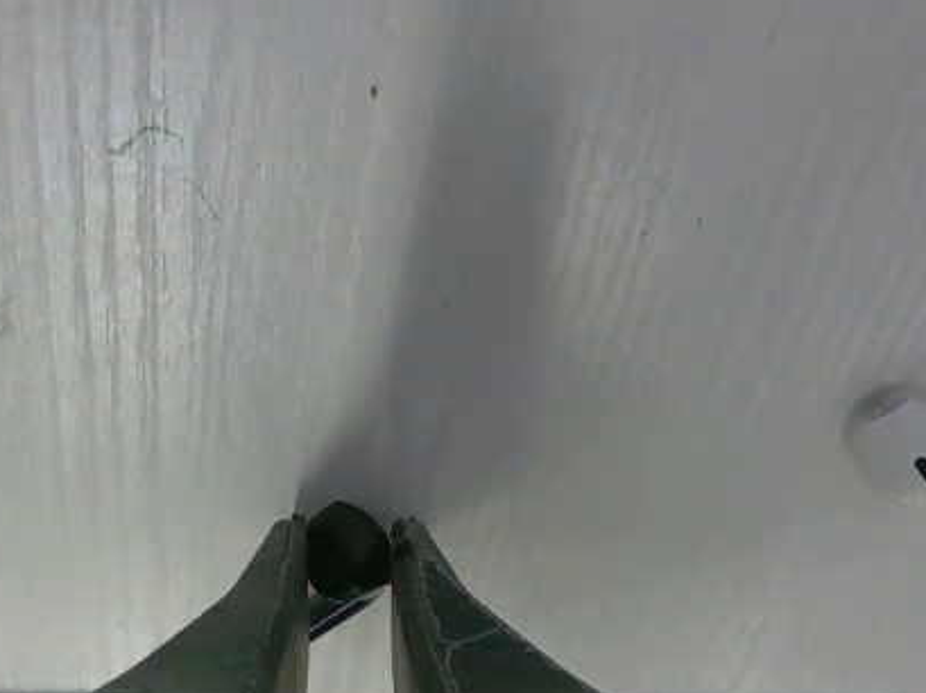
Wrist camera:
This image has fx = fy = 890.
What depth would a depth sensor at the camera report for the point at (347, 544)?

approximately 14.9 cm

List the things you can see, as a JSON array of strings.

["two dark gripper fingers", "small black object between the fingers", "pale streaked surface", "whitish object with a dark mark, partly cut off", "small green squiggly mark", "dark specks"]

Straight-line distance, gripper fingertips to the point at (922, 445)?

approximately 8.9 cm

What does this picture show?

A gripper's two dark fingers hold a small black object over a pale, streaked surface, with part of a whitish object at the right edge.

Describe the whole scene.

The camera looks down at a pale grey-white surface with faint streaks, a few dark specks and a thin green mark. At the bottom, two worn dark gripper fingers close around a small black object, and a broad shadow stretches up from it. A whitish object with a dark mark is partly cut off at the right.

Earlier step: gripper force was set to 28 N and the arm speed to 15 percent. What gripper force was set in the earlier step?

28 N

